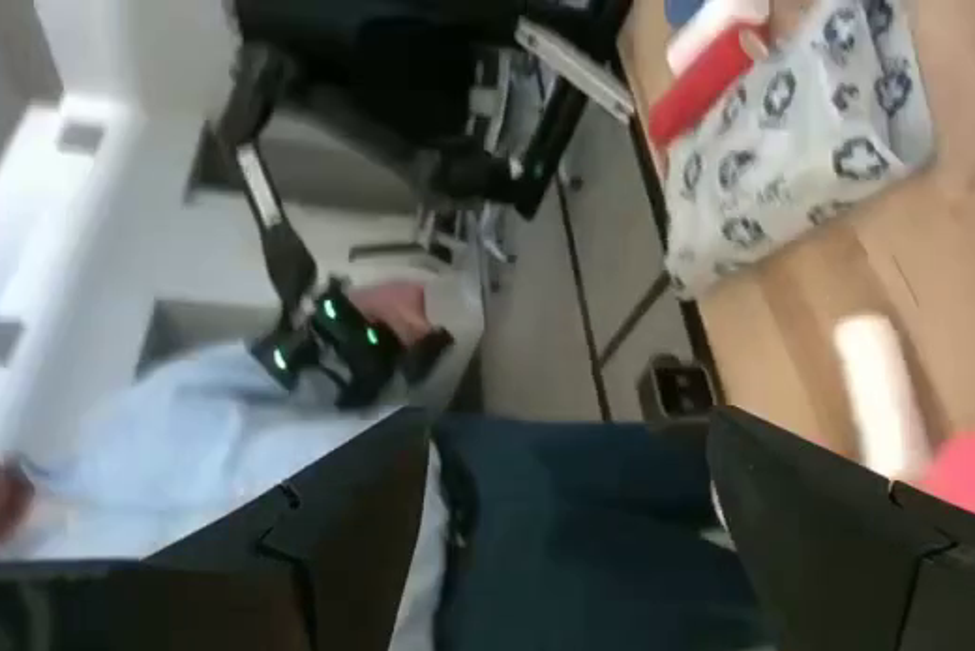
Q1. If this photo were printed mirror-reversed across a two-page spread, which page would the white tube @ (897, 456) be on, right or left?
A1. left

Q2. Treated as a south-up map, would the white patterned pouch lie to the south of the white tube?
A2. yes

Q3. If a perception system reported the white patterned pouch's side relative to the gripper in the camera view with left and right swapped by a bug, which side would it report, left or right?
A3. left

